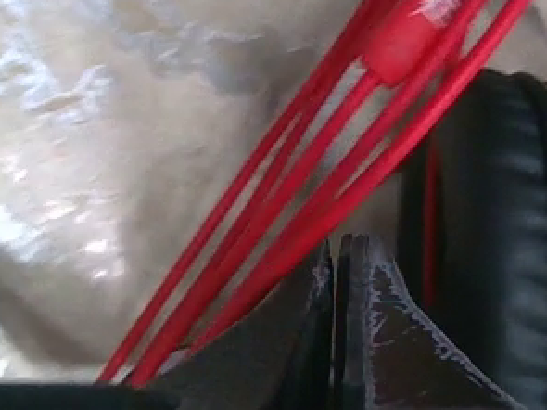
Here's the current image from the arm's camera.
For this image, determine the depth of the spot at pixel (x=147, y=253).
Approximately 0.193 meters.
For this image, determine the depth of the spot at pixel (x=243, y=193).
Approximately 0.187 meters.
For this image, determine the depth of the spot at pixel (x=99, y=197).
Approximately 0.185 meters.
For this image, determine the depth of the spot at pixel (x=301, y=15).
Approximately 0.173 meters.
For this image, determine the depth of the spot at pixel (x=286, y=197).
Approximately 0.130 meters.
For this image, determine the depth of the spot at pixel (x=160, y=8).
Approximately 0.169 meters.
